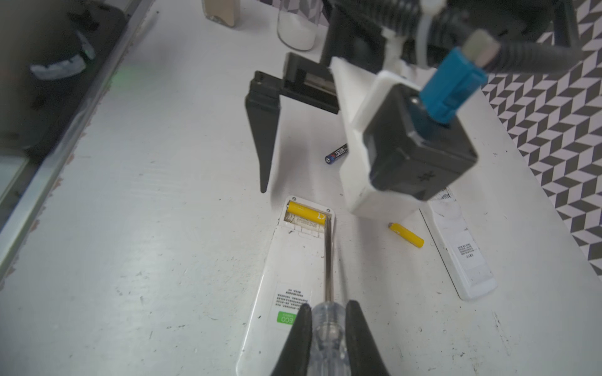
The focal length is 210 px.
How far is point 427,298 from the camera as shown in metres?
0.219

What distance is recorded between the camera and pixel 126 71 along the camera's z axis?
0.743ft

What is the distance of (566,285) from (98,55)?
25.35 inches

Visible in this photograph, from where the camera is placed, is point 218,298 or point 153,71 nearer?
point 218,298

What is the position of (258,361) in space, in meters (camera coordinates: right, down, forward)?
(-0.045, 0.106, 0.145)

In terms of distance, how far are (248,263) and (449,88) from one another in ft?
0.569

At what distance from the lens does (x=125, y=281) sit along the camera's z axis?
0.147 metres

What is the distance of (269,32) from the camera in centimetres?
35.9

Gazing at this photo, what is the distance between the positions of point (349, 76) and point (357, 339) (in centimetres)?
11.3

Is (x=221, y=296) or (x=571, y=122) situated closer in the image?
(x=221, y=296)

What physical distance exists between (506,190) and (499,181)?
1.8cm

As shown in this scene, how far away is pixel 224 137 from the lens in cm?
22.8

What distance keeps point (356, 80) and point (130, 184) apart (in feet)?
0.645

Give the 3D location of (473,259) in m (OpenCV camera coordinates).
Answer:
(0.176, 0.066, 0.246)

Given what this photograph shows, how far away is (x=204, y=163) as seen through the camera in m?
0.207

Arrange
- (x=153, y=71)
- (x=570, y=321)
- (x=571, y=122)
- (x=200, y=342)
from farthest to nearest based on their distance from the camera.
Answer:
(x=571, y=122), (x=570, y=321), (x=153, y=71), (x=200, y=342)

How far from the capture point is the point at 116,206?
0.165 meters

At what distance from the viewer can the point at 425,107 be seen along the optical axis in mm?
71

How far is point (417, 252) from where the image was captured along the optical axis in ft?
0.797

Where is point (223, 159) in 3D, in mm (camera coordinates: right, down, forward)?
(-102, -37, 216)

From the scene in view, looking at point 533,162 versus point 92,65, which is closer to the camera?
point 92,65

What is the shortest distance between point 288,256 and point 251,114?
0.351ft

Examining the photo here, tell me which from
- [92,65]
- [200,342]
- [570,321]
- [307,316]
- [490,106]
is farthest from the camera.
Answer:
[490,106]
